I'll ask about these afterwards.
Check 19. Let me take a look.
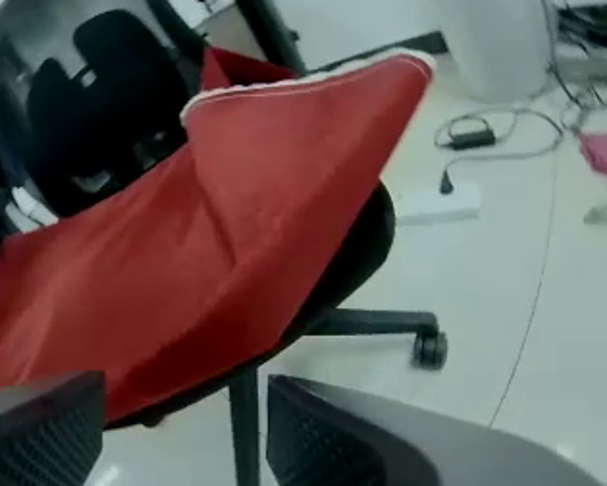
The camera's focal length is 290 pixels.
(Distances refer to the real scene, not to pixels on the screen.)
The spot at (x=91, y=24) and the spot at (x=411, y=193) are 860 millimeters apart.
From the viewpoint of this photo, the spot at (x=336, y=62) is 1598 millimeters away.
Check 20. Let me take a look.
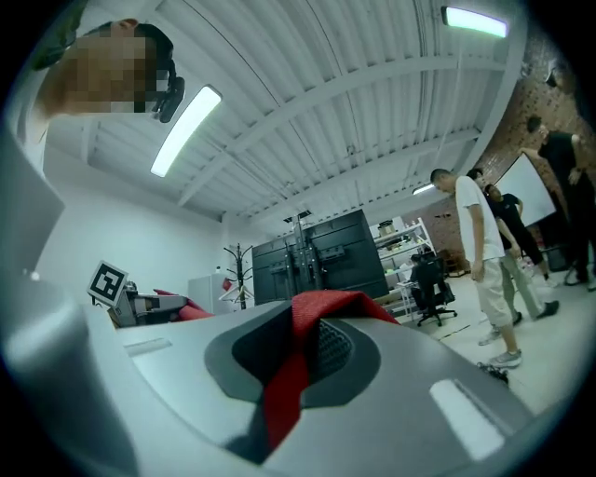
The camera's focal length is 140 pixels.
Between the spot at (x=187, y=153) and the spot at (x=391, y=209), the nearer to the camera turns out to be the spot at (x=187, y=153).
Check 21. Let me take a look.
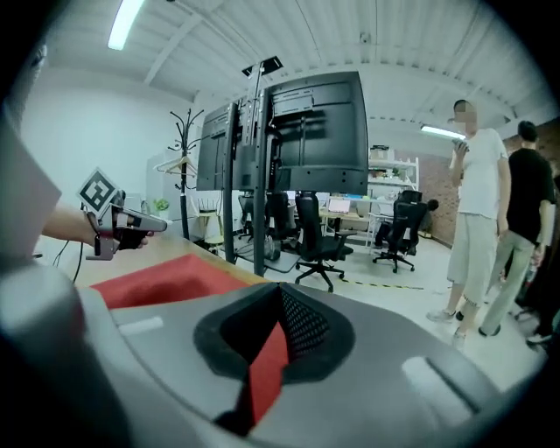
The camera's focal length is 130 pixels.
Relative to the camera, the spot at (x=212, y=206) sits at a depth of 2088 millimeters.
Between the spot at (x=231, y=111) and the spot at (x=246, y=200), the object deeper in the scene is the spot at (x=246, y=200).
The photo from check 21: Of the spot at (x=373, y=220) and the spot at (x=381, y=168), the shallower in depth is the spot at (x=373, y=220).
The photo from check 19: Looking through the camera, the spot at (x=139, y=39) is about 363 millimeters away.
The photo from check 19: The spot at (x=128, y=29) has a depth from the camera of 351 millimeters.
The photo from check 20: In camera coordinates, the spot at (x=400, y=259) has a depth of 3441 millimeters.
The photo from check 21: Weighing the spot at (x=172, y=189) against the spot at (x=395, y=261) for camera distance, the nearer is the spot at (x=172, y=189).
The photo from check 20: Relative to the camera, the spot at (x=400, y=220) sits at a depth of 3602 millimeters.
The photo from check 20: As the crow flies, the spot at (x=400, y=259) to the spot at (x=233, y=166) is 4477 millimeters.
